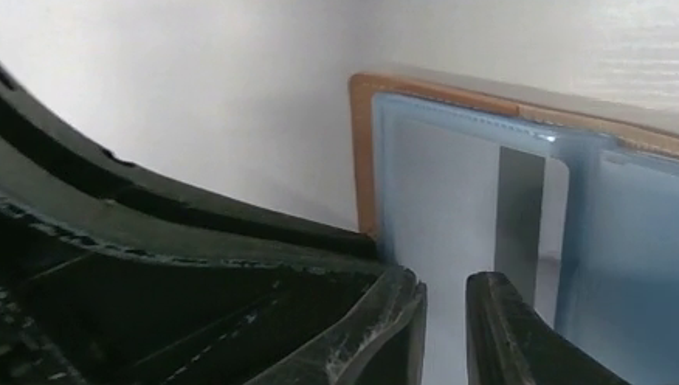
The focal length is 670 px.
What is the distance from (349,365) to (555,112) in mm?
99

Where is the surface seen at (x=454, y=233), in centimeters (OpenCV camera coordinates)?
(3.2, 1.1, 18.2)

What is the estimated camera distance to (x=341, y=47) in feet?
0.687

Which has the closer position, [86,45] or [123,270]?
[123,270]

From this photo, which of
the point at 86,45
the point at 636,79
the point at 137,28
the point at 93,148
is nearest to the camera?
the point at 636,79

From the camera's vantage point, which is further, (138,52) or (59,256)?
(138,52)

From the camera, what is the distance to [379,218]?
0.676ft

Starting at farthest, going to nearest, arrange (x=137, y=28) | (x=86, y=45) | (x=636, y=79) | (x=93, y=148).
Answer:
(x=86, y=45) > (x=137, y=28) > (x=93, y=148) > (x=636, y=79)

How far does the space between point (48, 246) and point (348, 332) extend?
77 mm

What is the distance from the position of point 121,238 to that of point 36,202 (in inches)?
0.71

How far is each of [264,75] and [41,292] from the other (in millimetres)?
114

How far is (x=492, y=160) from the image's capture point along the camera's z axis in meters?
0.167

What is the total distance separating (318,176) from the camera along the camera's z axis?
0.232 metres

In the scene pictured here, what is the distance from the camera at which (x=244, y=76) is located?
0.817ft

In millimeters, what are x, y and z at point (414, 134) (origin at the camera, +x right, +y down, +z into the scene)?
(21, -16, 185)

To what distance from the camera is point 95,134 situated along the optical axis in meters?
0.345

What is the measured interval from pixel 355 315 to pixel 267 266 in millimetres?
67

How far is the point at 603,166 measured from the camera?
14.6 centimetres

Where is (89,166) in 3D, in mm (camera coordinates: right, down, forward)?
(-61, -6, 179)

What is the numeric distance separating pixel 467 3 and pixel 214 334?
10.6cm

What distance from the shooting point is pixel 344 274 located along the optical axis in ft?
0.599

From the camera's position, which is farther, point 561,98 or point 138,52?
point 138,52

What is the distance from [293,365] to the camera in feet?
0.293
